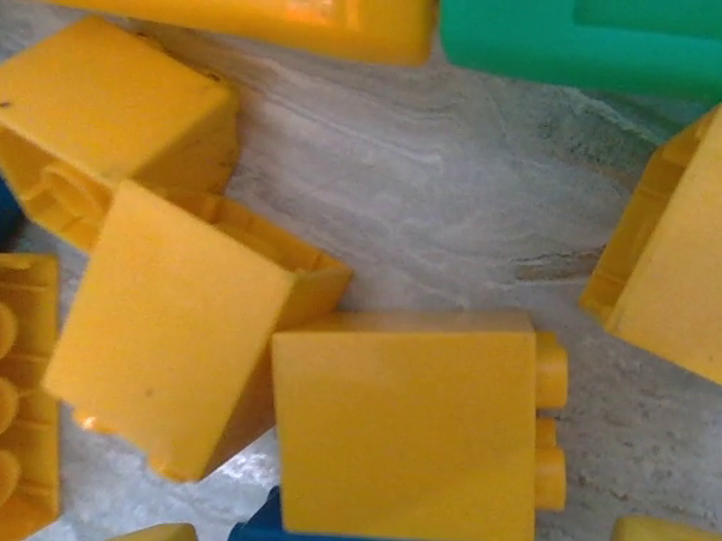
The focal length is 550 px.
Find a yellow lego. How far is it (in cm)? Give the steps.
Position in the image: (415, 440)
Edges: (278, 428), (553, 428)
Span in the image = 553 - 278 = 275 px
Actual span ≈ 4.2 cm
Depth = focal length · actual span / span in the image = 550 · 4.2 / 275 = 8.4 cm
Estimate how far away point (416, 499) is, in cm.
8.1
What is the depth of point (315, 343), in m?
0.081
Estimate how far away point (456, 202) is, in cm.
10.4
